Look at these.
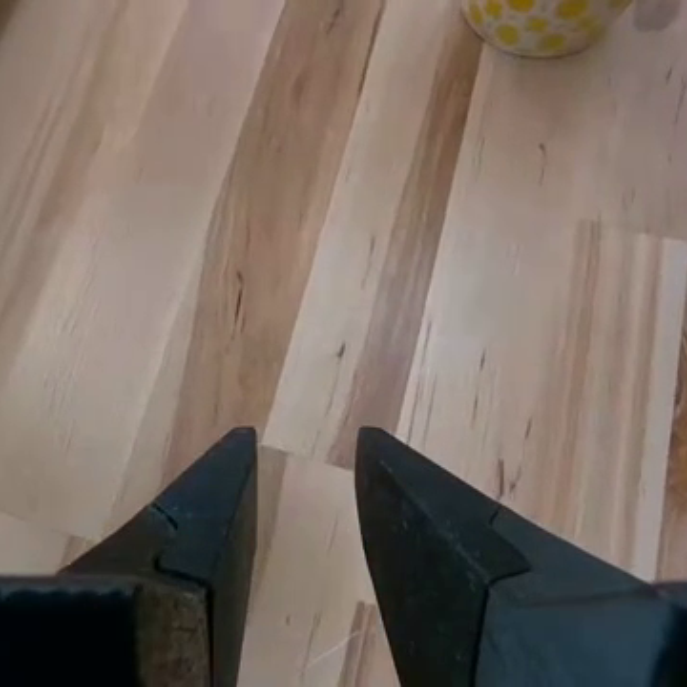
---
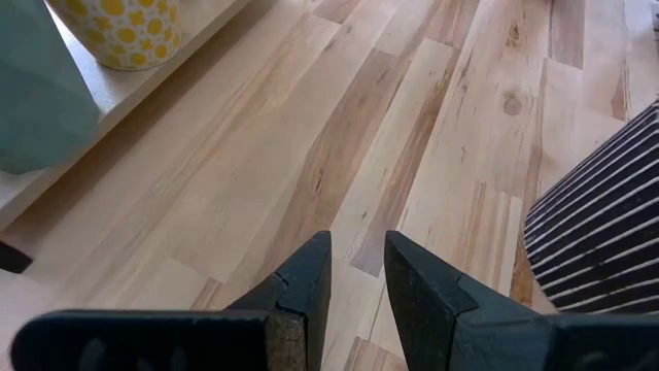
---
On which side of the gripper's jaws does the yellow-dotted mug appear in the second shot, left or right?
left
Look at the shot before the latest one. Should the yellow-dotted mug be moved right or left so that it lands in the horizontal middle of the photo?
left
